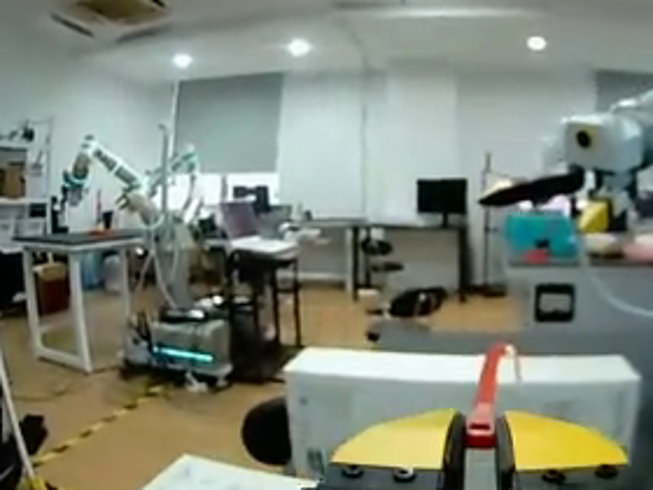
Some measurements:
Question: The spot at pixel 141,444 — depth (m)? Answer in a sentence.
Answer: That's 1.94 meters.

Question: is the spot at pixel 376,157 further away than 3 meters from cam
Answer: Yes.

Question: At what distance from the camera does the spot at pixel 115,166 appear (m)? Tell me briefly.
Answer: Somewhere near 2.56 meters.

